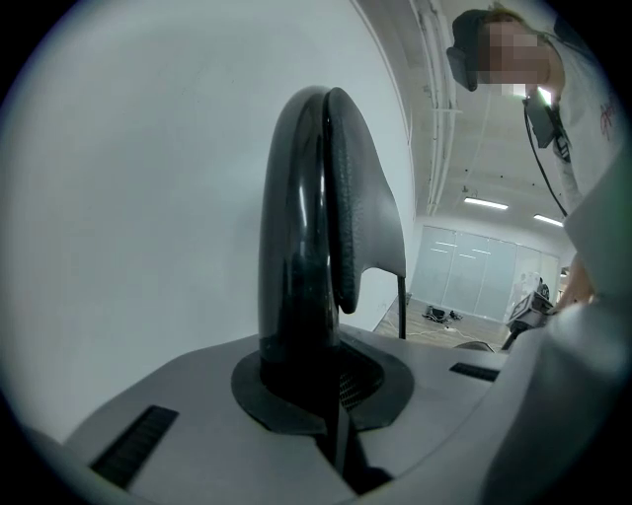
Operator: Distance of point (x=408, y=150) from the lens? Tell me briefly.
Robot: From the lens, point (x=408, y=150) is about 131.8 cm away.
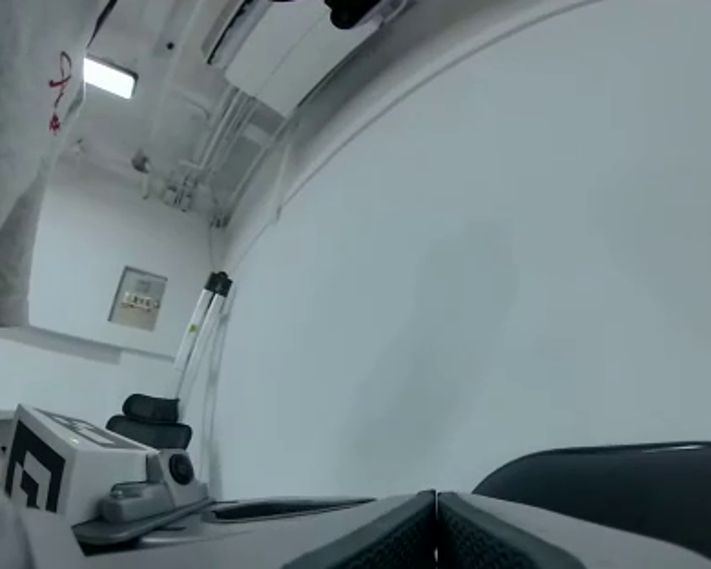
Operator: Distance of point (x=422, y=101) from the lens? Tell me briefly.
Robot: From the lens, point (x=422, y=101) is about 87.8 cm away.
